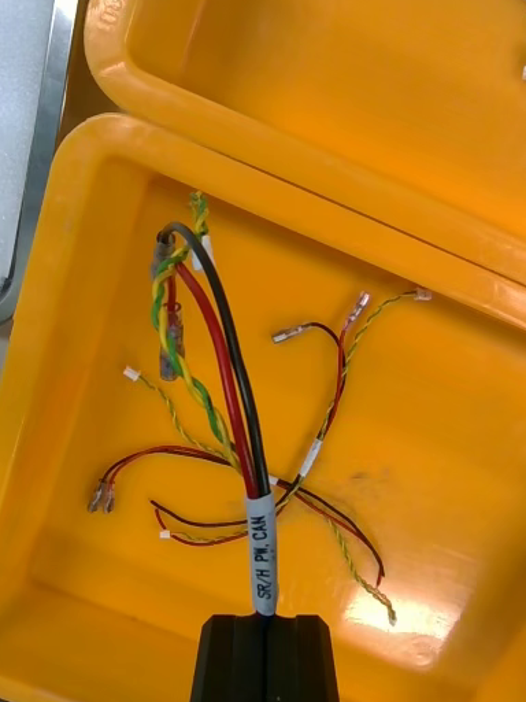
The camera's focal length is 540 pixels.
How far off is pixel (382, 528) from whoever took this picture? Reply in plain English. From where the picture was taken, pixel (382, 528) is about 31.0 cm away.
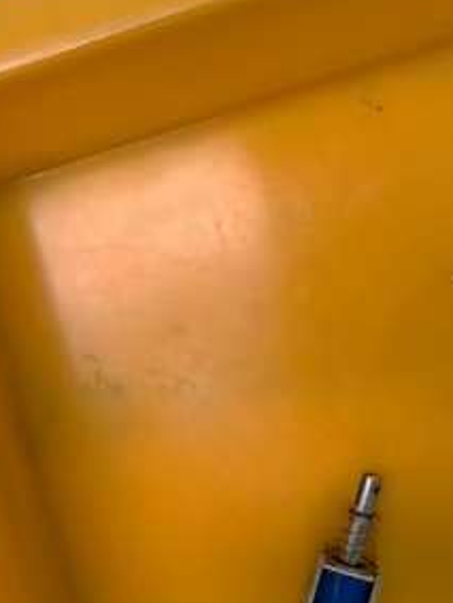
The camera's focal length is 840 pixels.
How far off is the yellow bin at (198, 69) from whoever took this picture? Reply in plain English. From where the picture was taken, the yellow bin at (198, 69) is about 17.7 cm away.
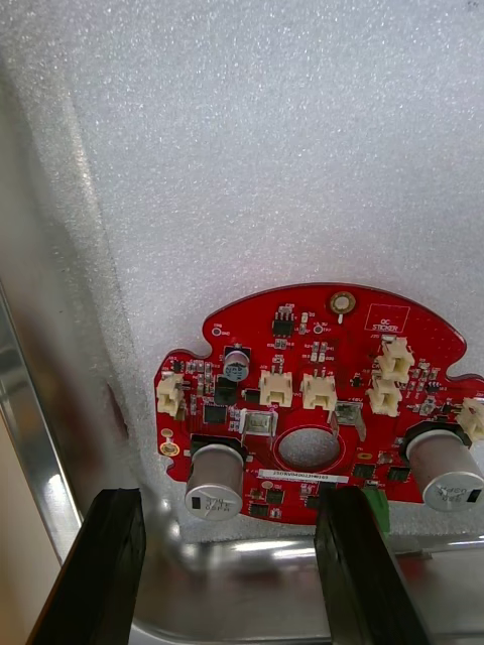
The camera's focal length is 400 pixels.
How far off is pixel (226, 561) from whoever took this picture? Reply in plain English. From where the picture was taken, pixel (226, 561) is about 13.8 cm away.
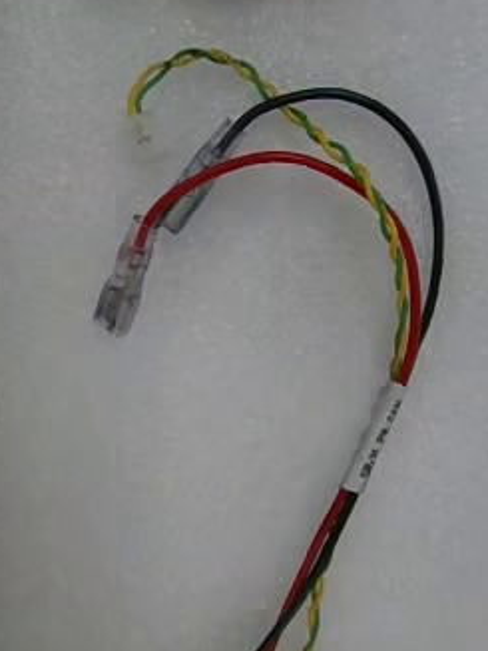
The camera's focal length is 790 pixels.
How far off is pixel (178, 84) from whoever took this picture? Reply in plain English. From where the picture was taken, pixel (178, 84) is about 14.8 cm away.
